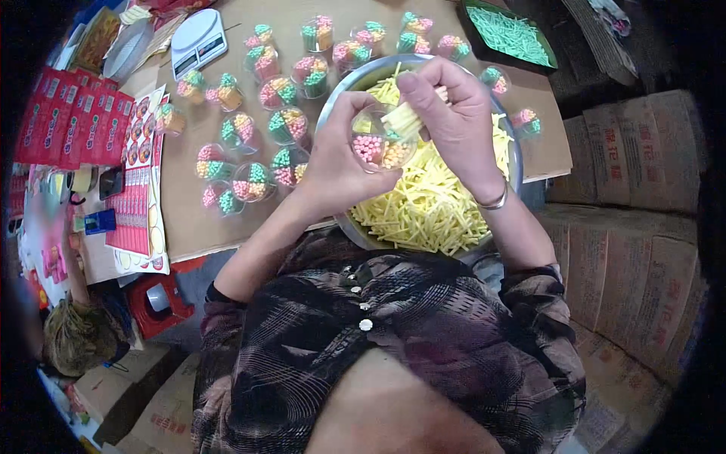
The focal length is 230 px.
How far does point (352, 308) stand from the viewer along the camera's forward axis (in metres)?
0.192

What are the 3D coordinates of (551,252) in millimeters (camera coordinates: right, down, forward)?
(256, 36, 235)

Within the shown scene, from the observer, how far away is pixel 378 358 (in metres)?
0.175

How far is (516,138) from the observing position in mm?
316

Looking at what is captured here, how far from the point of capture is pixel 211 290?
27.3cm

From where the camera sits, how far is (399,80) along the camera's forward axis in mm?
132

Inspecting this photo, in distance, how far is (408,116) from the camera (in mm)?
159

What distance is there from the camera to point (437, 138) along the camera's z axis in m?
0.155

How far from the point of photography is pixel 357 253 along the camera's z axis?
0.292 metres

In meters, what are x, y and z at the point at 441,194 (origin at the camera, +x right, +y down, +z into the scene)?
(0.110, -0.043, 0.305)

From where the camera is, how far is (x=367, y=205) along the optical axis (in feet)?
1.076

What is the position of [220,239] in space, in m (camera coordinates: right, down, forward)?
(-0.261, 0.026, 0.372)
